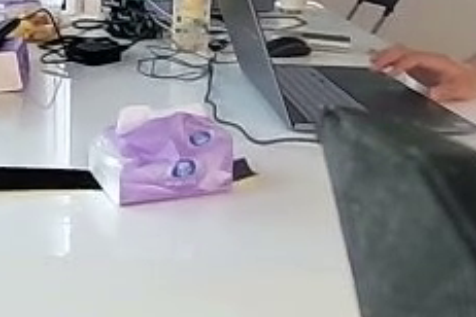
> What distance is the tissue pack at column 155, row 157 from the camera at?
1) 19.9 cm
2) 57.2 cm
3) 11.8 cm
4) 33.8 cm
2)
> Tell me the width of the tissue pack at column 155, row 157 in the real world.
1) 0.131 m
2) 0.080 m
2)
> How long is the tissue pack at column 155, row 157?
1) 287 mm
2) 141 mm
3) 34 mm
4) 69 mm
2)
